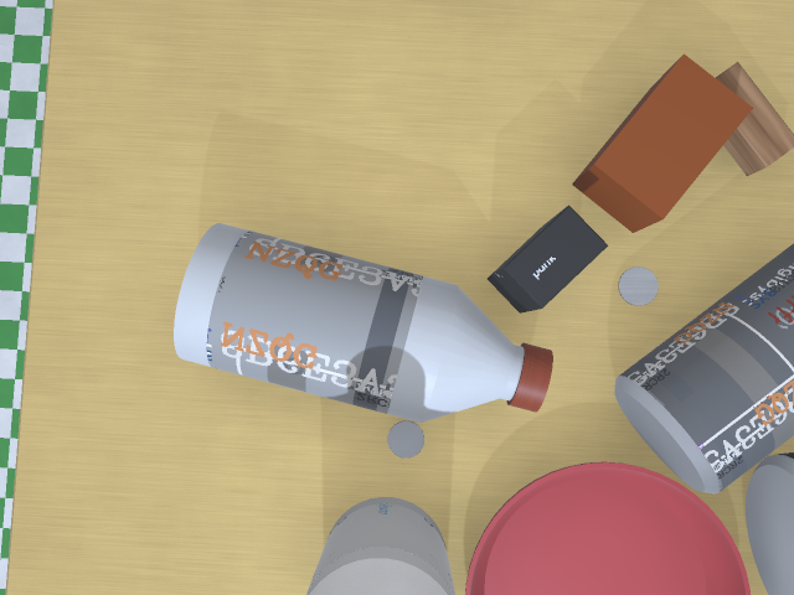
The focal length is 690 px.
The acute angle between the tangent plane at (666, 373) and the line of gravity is 36°.
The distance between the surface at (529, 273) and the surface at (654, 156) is 8.5 cm.
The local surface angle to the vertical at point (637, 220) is 0°.
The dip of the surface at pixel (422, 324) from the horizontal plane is 19°.
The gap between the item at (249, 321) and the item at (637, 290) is 5.8 cm.
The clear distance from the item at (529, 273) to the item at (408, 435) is 7.8 cm.
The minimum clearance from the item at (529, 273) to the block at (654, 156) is 2.7 cm.
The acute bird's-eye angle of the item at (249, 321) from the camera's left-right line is 15°.
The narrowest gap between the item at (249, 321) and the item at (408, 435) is 1.6 cm.
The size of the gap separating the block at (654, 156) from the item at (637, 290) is 1.8 cm.
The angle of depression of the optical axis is 87°.
